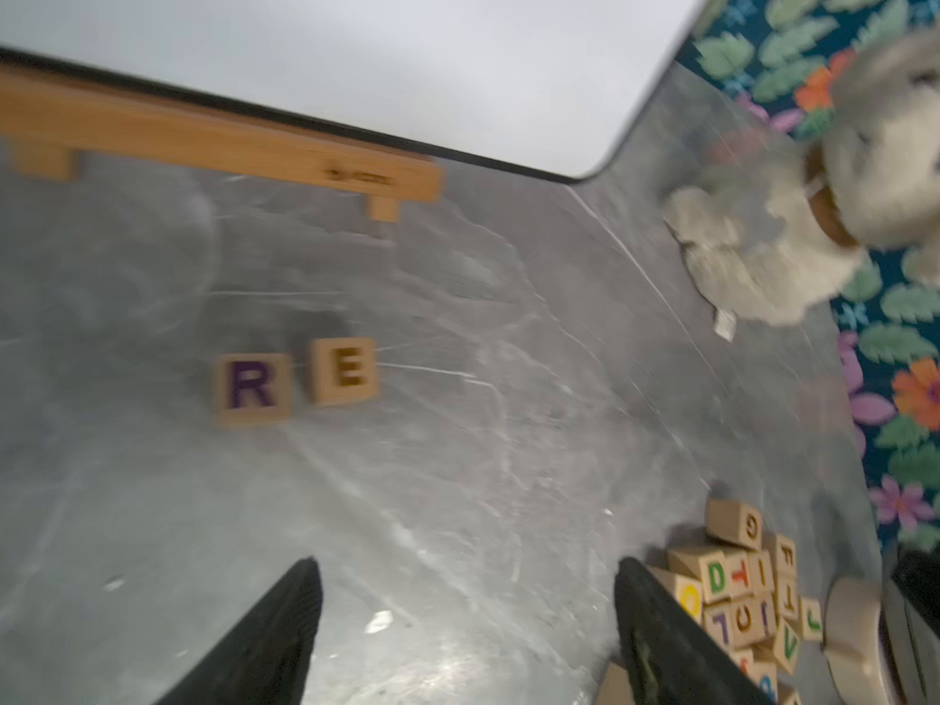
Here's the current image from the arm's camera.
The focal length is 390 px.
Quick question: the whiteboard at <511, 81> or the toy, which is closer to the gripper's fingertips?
the whiteboard
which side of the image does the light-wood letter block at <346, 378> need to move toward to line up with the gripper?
right
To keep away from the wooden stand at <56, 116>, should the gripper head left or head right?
right
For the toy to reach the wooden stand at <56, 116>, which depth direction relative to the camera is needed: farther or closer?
closer
